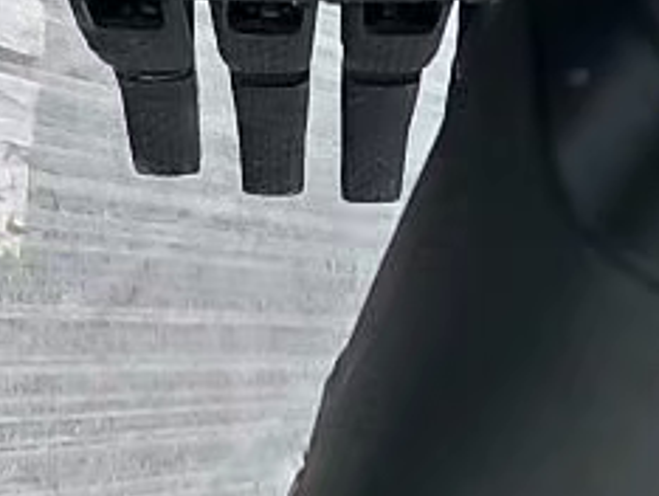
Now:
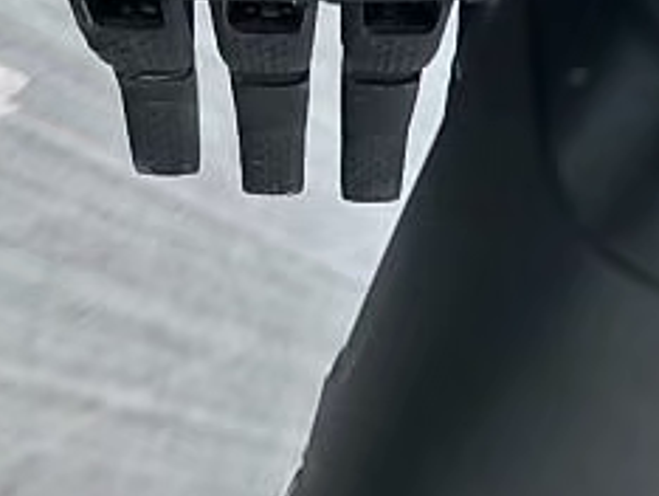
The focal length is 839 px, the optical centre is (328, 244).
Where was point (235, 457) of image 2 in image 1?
[312, 251]
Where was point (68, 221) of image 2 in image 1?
hidden
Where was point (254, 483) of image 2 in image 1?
[332, 272]
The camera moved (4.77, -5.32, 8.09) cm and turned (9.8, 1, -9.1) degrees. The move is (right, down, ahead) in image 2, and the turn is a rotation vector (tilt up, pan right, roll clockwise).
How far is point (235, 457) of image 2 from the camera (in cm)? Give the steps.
Same point in image 1: (312, 251)
Lens distortion: small
Corrected for the turn = (312, 251) rotated by (-9.8, -1, 9.1) degrees = (285, 392)
Disparity in y = 392 − 457 = -65 px
Pixels from centre = 392 − 244 = 148 px
Depth = (focal length × move down − pixels from centre × move ahead) ÷ disparity = (839 × (-5.32) − 148 × 8.09) ÷ (-65) = (-4463.48 − 1197.32) ÷ (-65) = -5660.8 ÷ (-65) = 87.1 cm
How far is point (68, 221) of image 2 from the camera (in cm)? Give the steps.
Same point in image 1: hidden, so can't triangulate
Depth by eye ≈ 72.3 cm
